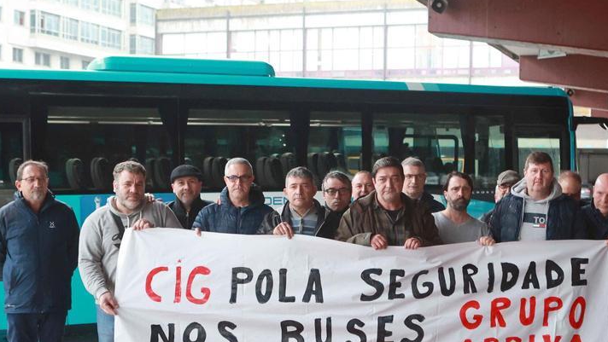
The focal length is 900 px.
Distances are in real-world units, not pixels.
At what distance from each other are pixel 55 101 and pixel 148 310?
5409 mm

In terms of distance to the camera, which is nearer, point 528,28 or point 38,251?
point 38,251

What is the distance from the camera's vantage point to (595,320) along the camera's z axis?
6145 mm

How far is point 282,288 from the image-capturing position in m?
6.28

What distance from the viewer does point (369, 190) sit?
7381mm

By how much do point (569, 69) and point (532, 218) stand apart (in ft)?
45.9

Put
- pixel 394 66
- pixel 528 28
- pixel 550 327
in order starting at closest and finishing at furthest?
1. pixel 550 327
2. pixel 528 28
3. pixel 394 66

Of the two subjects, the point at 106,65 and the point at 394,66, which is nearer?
the point at 106,65

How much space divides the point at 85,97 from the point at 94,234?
5.01 m

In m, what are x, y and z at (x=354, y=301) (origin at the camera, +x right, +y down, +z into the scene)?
(0.35, 0.91, 6.23)

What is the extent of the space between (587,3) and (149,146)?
6304 mm

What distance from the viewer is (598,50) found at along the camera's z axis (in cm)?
1242

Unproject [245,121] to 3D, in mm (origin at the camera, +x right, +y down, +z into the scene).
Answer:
(-758, -645, 11959)

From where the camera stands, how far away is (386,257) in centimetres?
619

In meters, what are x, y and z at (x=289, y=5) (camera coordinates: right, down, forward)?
(-1.07, -13.17, 72.86)

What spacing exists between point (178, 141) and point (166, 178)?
50 cm

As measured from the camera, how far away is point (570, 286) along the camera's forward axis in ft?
20.2

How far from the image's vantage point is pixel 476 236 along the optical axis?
6433 millimetres

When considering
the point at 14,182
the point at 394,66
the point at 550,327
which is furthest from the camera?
the point at 394,66

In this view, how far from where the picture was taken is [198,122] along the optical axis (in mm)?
11719

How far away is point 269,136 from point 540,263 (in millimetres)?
6318

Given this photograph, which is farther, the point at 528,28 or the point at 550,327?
the point at 528,28

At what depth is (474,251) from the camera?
6.21 meters
